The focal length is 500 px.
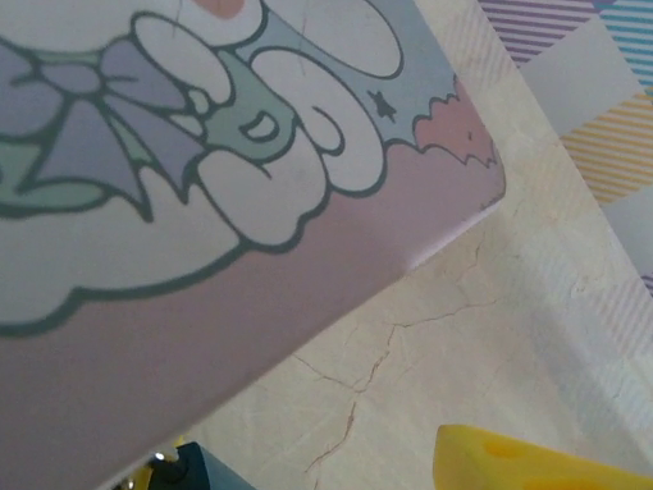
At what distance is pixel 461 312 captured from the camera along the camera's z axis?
0.220 metres

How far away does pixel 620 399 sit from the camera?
31.3 centimetres

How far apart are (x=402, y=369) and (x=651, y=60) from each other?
0.487 meters

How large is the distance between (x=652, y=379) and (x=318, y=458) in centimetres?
35.4

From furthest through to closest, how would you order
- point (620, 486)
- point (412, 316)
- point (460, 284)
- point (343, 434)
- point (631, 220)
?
point (631, 220), point (460, 284), point (412, 316), point (343, 434), point (620, 486)

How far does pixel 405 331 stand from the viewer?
0.184 m

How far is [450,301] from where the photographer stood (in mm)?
217

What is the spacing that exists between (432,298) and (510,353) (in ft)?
0.191

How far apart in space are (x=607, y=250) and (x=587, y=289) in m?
0.114

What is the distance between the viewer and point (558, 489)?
0.232 feet

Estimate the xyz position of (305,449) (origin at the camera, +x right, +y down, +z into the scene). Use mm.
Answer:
(-6, 54, 130)

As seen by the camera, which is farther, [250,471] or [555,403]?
[555,403]

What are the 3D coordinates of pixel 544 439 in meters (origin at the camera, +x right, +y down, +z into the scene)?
(0.097, 0.087, 0.224)

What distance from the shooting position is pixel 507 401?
0.216 m

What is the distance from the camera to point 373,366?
6.44 inches

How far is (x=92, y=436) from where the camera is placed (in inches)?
1.46

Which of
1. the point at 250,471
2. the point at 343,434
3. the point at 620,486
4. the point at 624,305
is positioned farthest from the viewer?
the point at 624,305

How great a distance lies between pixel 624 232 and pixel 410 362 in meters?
0.477

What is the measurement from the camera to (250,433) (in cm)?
12.1

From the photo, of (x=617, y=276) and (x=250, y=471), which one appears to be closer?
(x=250, y=471)

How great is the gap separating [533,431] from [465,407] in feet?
0.169

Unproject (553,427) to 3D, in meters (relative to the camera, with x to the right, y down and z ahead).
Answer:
(0.106, 0.086, 0.235)

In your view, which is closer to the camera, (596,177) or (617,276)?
(617,276)
